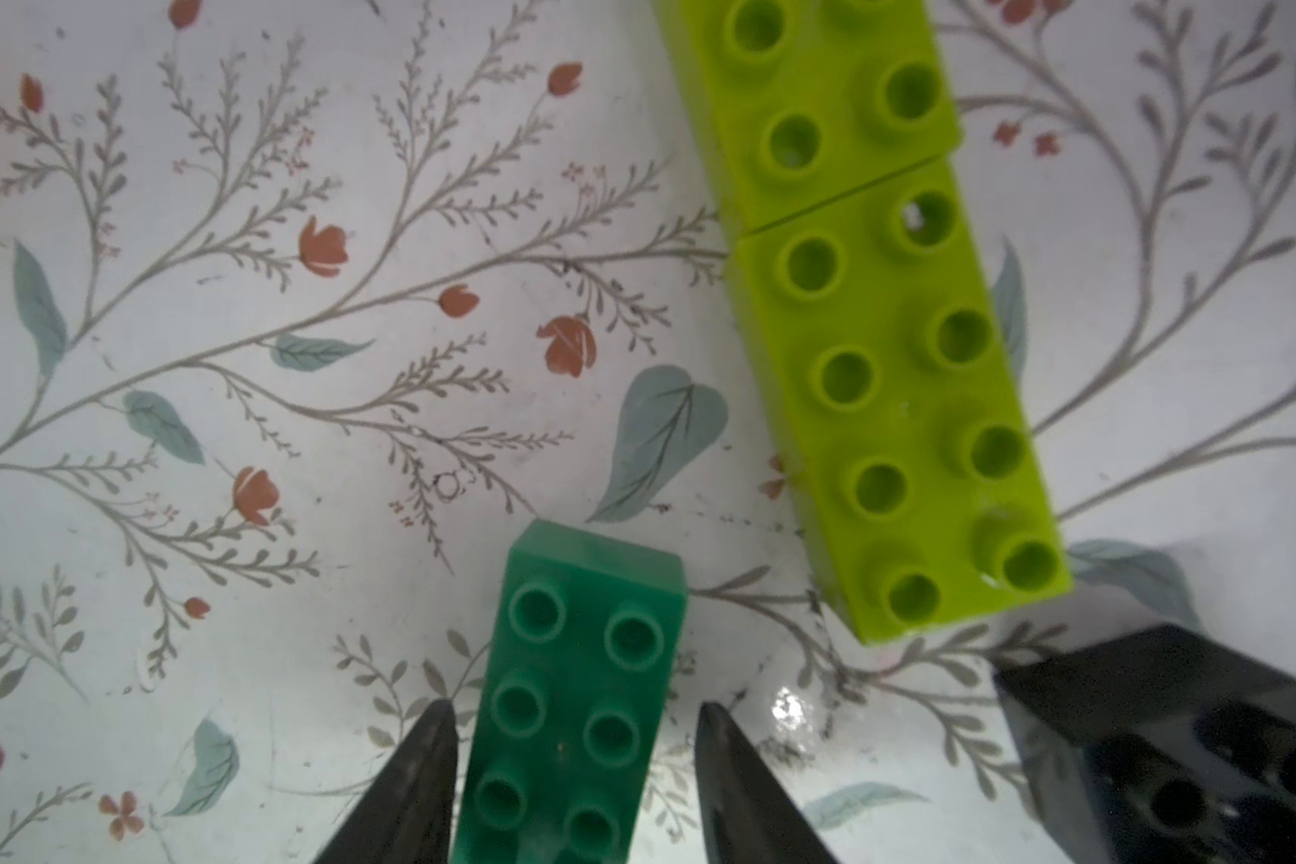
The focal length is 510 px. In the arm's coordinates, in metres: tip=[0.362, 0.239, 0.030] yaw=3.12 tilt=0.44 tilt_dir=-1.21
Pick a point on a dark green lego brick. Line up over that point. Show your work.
Dark green lego brick: pixel (594, 599)
Spot straight below the gripper: (579, 734)
Offset right in the image ≈ 0.003 m
Offset up in the image ≈ 0.027 m
Image right, in the arm's axes = (cos(yaw), sin(yaw)) = (cos(3.12), sin(3.12)) = (-1.000, 0.022)
Image up, in the arm's axes = (-sin(yaw), cos(yaw)) = (-0.022, -1.000)
Move = offset right * image right + offset up * image up = 0.003 * (-1.000, 0.022) + 0.027 * (-0.022, -1.000) = (-0.004, -0.027) m
Goal = tip + move = (0.362, 0.239) + (-0.004, -0.027) = (0.358, 0.212) m
Length of the move = sqrt((-0.004)^2 + (-0.027)^2) = 0.027 m
Lined up to begin with (within 0.02 m)? 0.027 >= 0.02, so no
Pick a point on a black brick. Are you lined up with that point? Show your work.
Black brick: pixel (1177, 771)
Spot straight below the gripper: (579, 734)
Offset right in the image ≈ 0.090 m
Offset up in the image ≈ 0.007 m, after correcting for the viewing angle (in raw pixels, the point is below the landing spot)
Image right, in the arm's axes = (cos(yaw), sin(yaw)) = (cos(3.12), sin(3.12)) = (-1.000, 0.022)
Image up, in the arm's axes = (-sin(yaw), cos(yaw)) = (-0.022, -1.000)
Move = offset right * image right + offset up * image up = 0.090 * (-1.000, 0.022) + 0.007 * (-0.022, -1.000) = (-0.090, -0.005) m
Goal = tip + move = (0.362, 0.239) + (-0.090, -0.005) = (0.272, 0.234) m
Length of the move = sqrt((-0.090)^2 + (-0.005)^2) = 0.090 m
Lined up (within 0.02 m)? 0.090 >= 0.02, so no
